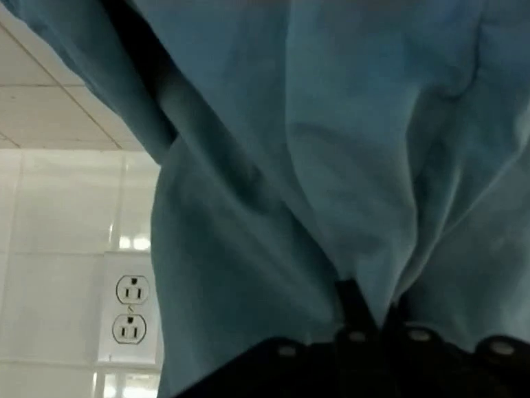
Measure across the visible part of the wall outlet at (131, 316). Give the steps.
Physical size ≈ 11.0 cm
Endpoints: (129, 363), (134, 252)
Size in the image = √((134 - 129)² + (363 - 252)²) = 111 px
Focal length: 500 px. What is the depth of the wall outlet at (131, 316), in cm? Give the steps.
Distance = focal length · physical size / size in the image = 500 · 11.0 / 111 = 49.5 cm
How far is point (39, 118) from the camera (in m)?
0.468
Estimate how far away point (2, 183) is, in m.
0.538
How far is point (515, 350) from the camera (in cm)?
11.7
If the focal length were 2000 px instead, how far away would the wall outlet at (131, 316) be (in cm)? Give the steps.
Distance = focal length · physical size / size in the image = 2000 · 11.0 / 111 = 198.2 cm
